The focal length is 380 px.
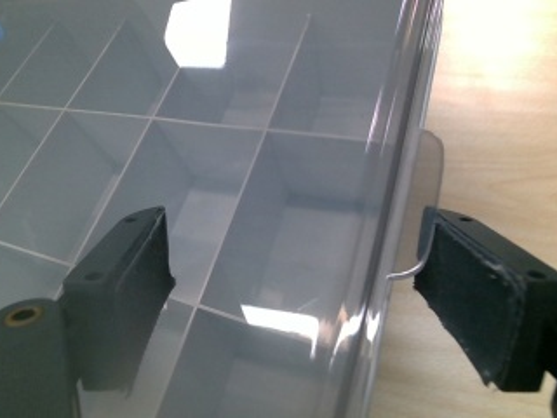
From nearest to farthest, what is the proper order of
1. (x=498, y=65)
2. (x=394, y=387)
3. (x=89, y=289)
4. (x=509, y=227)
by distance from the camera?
1. (x=89, y=289)
2. (x=394, y=387)
3. (x=509, y=227)
4. (x=498, y=65)

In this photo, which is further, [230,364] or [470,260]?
[230,364]

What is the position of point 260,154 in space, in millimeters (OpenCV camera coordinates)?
(-8, -25, 169)

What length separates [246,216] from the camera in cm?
16.7

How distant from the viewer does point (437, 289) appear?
3.61 inches

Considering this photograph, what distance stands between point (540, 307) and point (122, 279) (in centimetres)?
7.6

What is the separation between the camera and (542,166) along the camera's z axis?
0.637ft

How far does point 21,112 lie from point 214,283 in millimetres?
175

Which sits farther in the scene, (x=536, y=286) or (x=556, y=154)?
(x=556, y=154)

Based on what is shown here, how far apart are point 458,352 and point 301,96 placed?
0.501 feet

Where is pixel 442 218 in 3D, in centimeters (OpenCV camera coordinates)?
(3.9, 0.2, 9.2)

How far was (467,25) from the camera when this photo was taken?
0.812ft

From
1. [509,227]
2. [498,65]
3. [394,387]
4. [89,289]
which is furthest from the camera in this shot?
[498,65]

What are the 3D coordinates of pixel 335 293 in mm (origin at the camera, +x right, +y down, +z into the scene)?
(27, 40, 181)

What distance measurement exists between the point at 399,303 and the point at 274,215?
0.073 metres

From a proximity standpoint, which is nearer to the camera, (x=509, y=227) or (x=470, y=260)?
(x=470, y=260)

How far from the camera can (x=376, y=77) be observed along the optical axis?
0.224m

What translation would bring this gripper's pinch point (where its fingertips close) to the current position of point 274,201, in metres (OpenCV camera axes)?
(-0.005, -0.010, 0.079)

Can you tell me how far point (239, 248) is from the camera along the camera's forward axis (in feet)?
0.542

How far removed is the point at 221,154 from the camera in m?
0.194

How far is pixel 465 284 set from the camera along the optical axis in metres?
0.082

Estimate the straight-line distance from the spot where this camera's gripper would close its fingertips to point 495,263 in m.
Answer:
0.054

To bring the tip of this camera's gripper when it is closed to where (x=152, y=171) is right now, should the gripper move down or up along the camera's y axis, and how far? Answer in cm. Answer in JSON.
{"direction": "up", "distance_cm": 2.6}

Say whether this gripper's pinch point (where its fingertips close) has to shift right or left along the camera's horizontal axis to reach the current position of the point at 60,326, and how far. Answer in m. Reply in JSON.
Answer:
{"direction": "left", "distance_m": 0.039}

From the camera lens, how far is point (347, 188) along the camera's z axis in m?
0.193

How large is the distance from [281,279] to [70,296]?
13.0 centimetres

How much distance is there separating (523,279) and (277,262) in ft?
0.433
